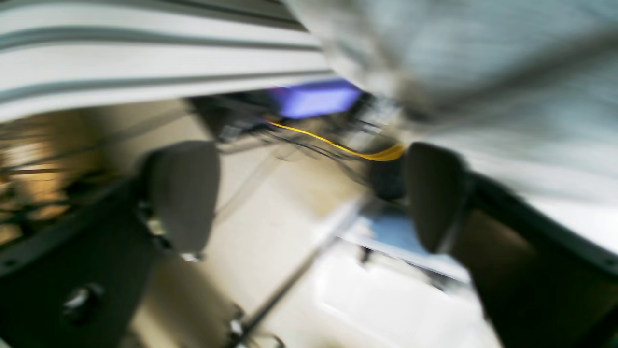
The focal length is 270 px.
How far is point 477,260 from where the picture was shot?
0.215ft

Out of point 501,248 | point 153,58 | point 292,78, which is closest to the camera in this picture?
point 501,248

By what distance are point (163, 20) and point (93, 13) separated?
0.032 meters

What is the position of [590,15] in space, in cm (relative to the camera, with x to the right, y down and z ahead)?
(8.9, -5.0, 8.2)

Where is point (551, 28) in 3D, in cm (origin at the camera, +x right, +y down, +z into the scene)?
(8.1, -4.9, 8.8)

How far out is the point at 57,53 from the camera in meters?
0.119

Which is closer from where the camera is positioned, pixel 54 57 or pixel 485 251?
pixel 485 251

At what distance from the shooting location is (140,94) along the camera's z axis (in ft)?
0.536

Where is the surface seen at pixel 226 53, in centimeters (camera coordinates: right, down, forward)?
(-5.9, -8.6, 18.7)

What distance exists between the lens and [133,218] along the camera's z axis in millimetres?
65

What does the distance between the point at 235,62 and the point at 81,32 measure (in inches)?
3.74

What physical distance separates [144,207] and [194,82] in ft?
0.478

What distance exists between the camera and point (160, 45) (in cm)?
15.0

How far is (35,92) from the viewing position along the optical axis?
0.408 ft

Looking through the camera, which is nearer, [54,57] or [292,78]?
[54,57]

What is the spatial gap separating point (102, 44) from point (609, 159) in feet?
0.727

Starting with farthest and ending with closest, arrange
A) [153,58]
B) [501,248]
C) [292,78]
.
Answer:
[292,78], [153,58], [501,248]

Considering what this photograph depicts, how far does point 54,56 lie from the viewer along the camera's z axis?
0.390ft

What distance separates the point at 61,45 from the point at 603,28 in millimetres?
208

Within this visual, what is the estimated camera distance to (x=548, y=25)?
8.8 centimetres

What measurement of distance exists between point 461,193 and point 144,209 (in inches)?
3.19

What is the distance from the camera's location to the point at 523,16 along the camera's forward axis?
3.53 inches
